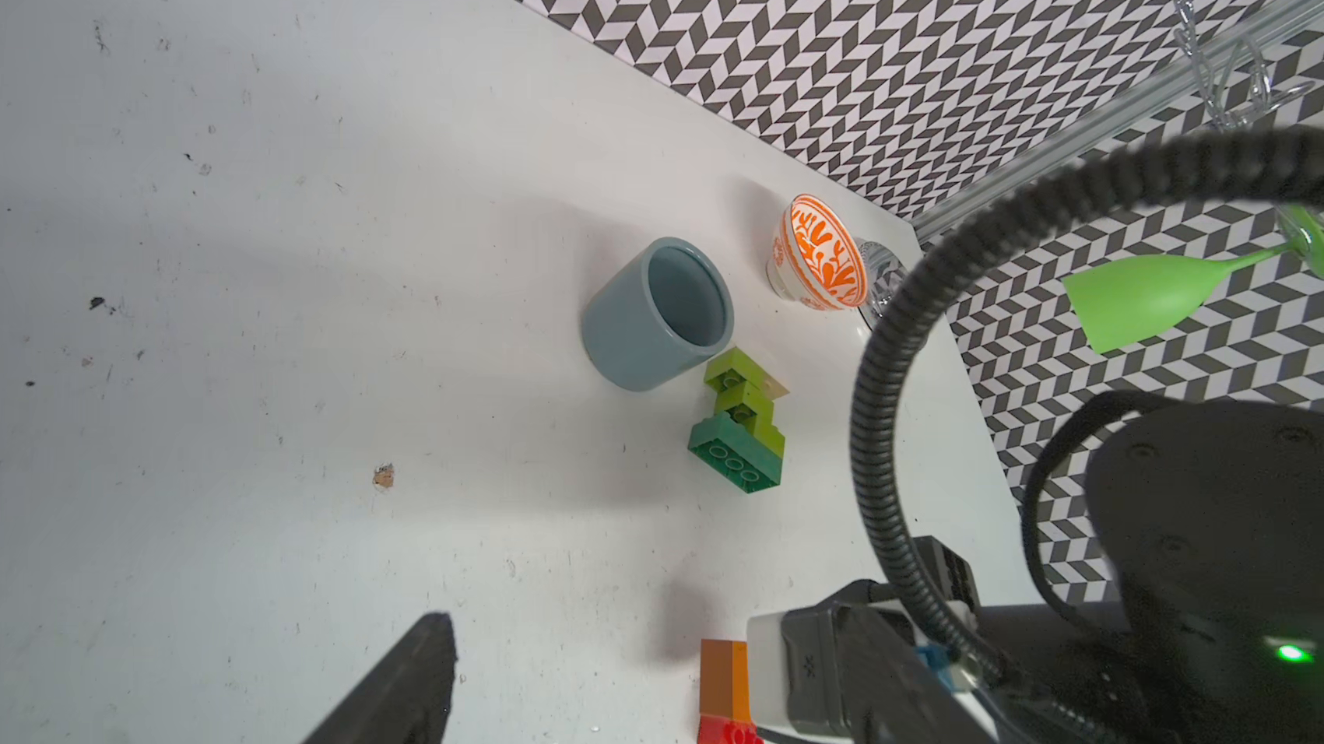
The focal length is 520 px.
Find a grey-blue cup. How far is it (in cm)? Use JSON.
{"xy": [637, 325], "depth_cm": 31.4}
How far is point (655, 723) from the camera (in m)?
0.287
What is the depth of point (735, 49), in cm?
54.7
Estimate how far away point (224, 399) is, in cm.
22.7
